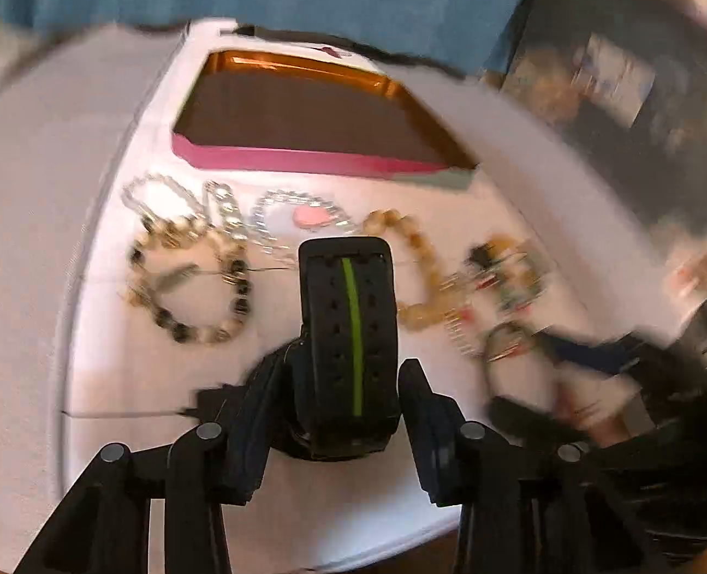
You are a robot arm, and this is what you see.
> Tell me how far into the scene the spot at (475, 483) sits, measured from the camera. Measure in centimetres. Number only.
6.1
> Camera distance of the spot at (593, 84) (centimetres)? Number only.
41.9
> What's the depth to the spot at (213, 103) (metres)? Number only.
0.251
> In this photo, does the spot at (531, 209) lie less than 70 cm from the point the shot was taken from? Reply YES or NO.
YES
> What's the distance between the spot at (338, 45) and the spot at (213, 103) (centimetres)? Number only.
40.1
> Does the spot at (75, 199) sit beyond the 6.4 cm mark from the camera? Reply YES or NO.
YES
